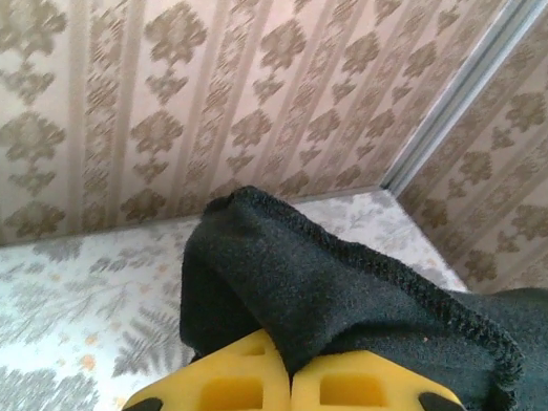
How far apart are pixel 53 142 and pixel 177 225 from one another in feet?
0.74

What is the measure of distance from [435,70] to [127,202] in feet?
1.83

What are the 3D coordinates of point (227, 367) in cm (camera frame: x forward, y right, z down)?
(7.4, -0.8, 2.9)

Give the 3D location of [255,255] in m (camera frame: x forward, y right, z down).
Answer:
(0.095, -0.004, 0.011)

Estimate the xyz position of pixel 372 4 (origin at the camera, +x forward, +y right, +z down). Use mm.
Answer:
(529, 129, -265)

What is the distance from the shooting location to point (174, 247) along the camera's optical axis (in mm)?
608

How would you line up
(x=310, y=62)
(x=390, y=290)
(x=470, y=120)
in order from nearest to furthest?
(x=390, y=290)
(x=310, y=62)
(x=470, y=120)

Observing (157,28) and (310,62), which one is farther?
(310,62)

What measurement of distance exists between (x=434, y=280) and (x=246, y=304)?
0.74 m

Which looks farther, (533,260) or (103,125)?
(533,260)

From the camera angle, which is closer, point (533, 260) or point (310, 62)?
point (310, 62)

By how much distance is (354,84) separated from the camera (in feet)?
2.08

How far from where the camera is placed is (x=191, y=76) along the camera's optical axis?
484mm

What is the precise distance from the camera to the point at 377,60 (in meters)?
0.62

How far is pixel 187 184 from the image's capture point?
626 mm

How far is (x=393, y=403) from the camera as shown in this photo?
6.2 cm

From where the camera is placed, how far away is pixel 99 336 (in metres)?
0.49

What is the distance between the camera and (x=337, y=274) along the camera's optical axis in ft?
0.29

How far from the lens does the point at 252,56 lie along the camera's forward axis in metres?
0.50

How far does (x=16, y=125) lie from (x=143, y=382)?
31.3cm

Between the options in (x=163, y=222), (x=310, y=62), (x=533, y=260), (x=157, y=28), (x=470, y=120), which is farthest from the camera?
(x=470, y=120)

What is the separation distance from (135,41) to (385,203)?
0.61 m

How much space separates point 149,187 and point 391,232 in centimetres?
47.2
